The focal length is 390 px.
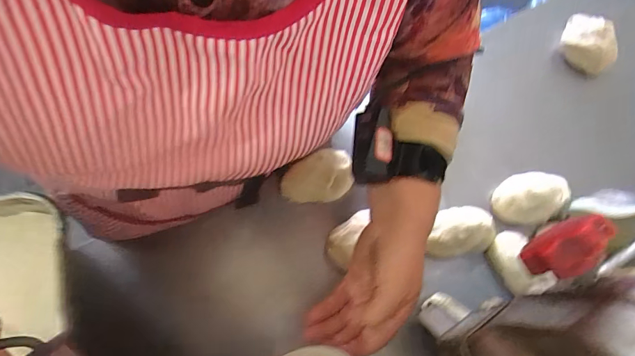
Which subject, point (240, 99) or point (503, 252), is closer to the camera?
point (240, 99)

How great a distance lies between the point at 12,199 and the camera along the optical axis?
343 mm

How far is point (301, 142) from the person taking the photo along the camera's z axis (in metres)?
0.337

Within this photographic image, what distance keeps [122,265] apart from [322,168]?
0.329 m

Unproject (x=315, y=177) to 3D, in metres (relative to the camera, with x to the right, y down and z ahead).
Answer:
(-0.002, 0.000, 0.491)

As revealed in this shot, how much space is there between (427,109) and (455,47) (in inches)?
2.43

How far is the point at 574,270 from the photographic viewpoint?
192 mm

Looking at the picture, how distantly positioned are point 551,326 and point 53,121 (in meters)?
0.340

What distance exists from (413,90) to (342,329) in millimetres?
230

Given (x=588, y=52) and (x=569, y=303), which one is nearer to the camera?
(x=569, y=303)

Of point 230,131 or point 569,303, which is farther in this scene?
point 230,131

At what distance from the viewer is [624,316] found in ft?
0.553

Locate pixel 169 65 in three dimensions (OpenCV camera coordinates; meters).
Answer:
(-0.104, -0.079, 0.278)

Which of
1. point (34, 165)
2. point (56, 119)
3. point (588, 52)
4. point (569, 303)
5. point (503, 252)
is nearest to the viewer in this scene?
point (569, 303)

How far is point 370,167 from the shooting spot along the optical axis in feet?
1.097

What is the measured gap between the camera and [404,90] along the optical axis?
1.217ft

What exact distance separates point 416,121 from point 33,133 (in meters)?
0.306

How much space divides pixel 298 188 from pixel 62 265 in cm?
26.0

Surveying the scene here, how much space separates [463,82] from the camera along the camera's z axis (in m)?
0.376

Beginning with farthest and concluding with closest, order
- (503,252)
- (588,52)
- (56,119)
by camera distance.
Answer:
(588,52)
(503,252)
(56,119)

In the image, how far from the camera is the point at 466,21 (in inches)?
13.15

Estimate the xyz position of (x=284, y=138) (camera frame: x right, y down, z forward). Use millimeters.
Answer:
(-28, -33, 334)

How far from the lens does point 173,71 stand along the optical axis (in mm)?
283
